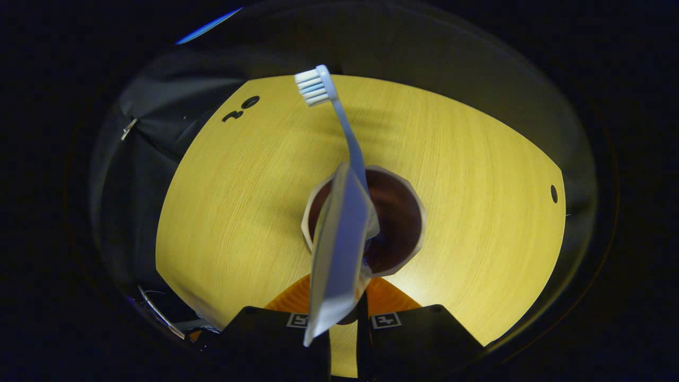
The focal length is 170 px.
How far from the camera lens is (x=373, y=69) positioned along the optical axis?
265 millimetres

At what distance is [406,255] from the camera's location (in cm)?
10.1

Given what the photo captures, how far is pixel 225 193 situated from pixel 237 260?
13.9 centimetres

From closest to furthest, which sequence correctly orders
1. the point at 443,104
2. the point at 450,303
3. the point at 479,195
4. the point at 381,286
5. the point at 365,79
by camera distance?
the point at 381,286 < the point at 450,303 < the point at 479,195 < the point at 443,104 < the point at 365,79

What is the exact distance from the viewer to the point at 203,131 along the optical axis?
33.4cm

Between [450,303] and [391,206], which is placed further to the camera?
[450,303]

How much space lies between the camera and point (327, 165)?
0.847ft

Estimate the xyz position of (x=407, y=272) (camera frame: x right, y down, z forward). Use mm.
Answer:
(92, 118, 198)

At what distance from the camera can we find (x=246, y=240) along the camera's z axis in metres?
0.239

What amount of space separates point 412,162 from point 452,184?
7.5 centimetres

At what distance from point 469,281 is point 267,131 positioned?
47.0cm

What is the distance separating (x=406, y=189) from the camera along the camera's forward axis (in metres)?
0.111

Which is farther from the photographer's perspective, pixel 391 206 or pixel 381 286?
pixel 391 206

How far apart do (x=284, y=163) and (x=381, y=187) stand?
20.0cm

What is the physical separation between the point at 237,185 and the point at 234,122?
20.5 cm

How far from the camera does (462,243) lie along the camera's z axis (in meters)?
0.196

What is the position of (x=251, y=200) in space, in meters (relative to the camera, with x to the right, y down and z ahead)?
(-0.148, 0.009, 0.258)

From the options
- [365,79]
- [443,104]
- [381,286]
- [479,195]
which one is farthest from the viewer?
[365,79]

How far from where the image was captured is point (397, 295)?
0.294 feet

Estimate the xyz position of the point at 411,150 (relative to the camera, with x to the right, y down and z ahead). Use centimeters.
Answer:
(11.6, -8.4, 24.8)

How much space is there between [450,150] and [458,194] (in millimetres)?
87

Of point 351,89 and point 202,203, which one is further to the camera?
point 351,89

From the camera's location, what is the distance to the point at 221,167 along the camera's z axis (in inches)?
11.31
